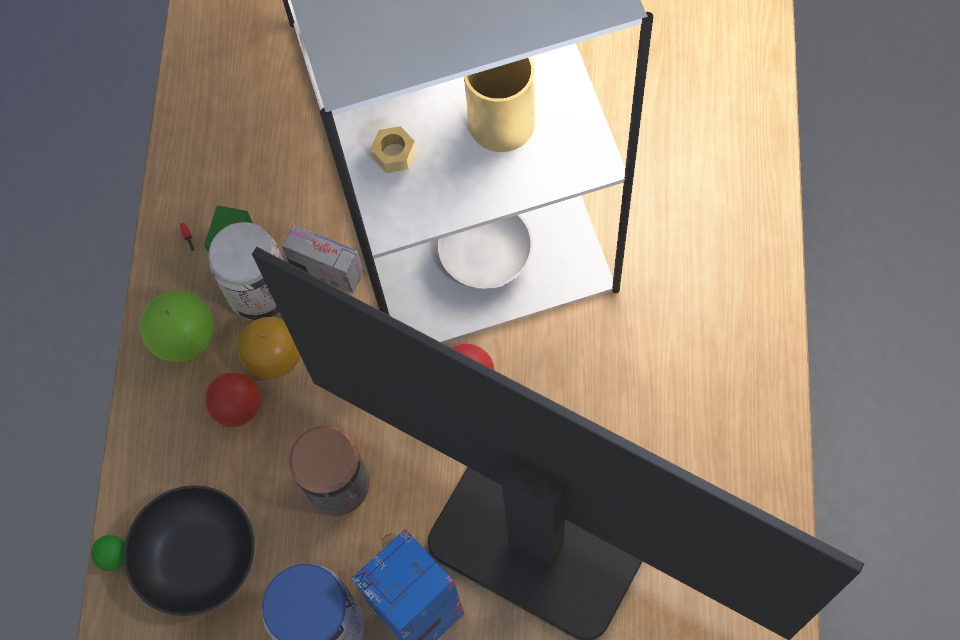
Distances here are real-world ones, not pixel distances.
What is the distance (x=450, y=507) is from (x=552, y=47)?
62.0cm

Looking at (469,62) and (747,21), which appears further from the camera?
(747,21)

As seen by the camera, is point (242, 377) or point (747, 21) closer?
point (242, 377)

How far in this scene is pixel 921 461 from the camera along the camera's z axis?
2412mm

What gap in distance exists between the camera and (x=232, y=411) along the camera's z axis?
1583 millimetres

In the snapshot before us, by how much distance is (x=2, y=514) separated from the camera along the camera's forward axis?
2450mm

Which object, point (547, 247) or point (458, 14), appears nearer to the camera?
point (458, 14)

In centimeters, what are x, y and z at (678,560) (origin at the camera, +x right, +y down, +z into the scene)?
(18.7, 22.7, 134.0)

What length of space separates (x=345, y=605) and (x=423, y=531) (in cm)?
18.4

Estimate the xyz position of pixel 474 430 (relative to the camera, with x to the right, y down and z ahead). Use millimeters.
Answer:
(-5, 102, 1316)

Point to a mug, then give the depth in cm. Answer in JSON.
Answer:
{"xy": [503, 115], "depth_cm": 135.0}

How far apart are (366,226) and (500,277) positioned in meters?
0.31

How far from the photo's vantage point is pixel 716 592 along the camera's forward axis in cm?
137.2

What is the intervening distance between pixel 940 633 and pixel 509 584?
1.07m

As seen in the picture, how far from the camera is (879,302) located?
251.9cm

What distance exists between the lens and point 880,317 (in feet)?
8.23

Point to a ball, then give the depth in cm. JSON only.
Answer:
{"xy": [108, 553], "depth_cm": 154.6}

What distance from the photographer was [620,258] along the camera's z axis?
1576mm

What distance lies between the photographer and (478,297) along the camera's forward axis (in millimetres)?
1669
